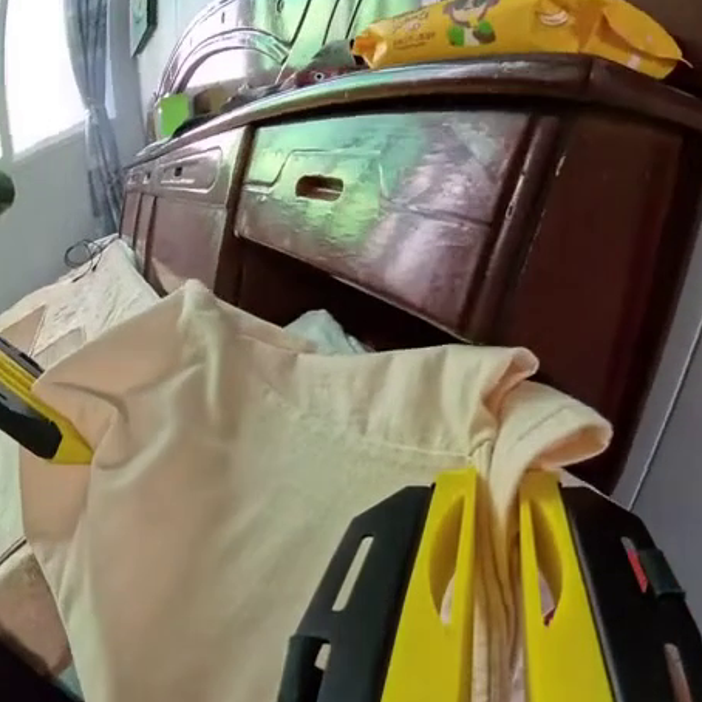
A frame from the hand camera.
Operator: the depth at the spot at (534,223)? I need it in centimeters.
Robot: 17.5 centimeters.
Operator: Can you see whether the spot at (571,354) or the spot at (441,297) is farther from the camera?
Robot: The spot at (571,354).
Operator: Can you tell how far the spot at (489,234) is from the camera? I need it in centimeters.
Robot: 18.1 centimeters.
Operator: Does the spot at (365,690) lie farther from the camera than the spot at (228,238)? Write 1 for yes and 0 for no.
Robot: 0
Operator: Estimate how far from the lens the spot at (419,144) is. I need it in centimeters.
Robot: 22.0 centimeters.
